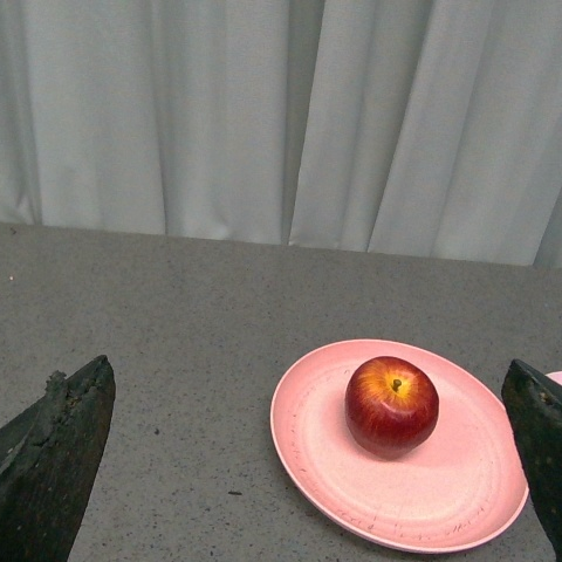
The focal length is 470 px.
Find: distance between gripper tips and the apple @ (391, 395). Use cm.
About 30.7 centimeters.
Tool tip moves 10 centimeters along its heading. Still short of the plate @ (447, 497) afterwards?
Yep
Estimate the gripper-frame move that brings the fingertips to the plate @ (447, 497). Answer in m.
It's 0.145 meters right, 0.277 meters down and 0.168 meters forward in the gripper's frame.
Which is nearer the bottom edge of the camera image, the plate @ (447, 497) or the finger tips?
The plate @ (447, 497) is closer to the bottom edge than the finger tips.
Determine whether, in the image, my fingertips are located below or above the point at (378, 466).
The fingertips appear above the point at (378, 466) in the image.
